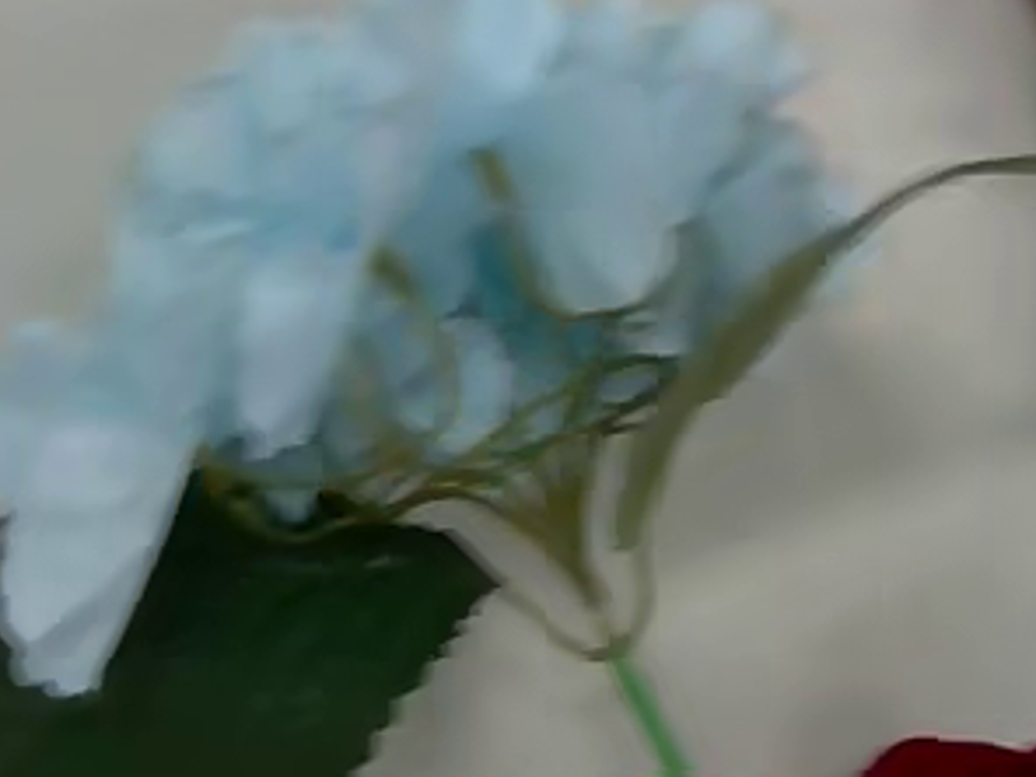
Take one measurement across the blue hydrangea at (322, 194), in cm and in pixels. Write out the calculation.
True span ≈ 7.8 cm
Edge pixels: (242, 35), (462, 473)
Span in pixels = √((462 - 242)² + (473 - 35)²) = 490 px
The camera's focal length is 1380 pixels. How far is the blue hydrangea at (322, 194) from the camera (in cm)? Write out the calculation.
Depth = focal length · true span / span in pixels = 1380 · 7.8 / 490 = 22.0 cm
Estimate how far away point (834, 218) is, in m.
0.252
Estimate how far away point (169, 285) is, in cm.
18.7
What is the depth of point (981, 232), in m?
0.335
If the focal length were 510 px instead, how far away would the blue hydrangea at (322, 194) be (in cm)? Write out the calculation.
Depth = focal length · true span / span in pixels = 510 · 7.8 / 490 = 8.1 cm
